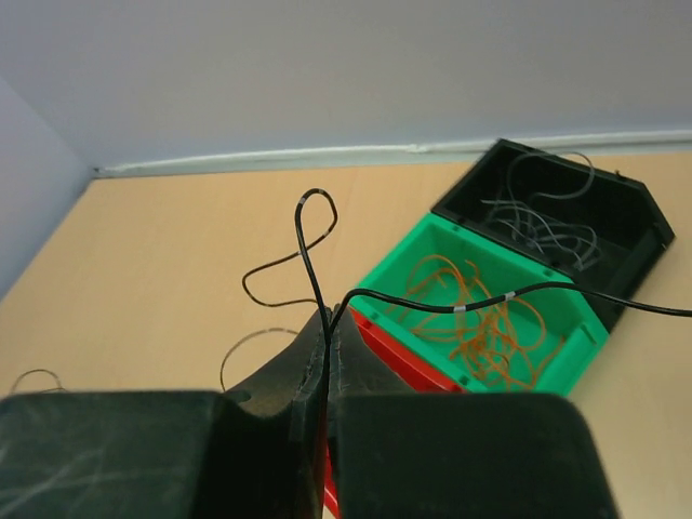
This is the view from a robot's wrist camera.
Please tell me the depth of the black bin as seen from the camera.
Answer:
38 centimetres
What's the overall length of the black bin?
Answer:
18 centimetres
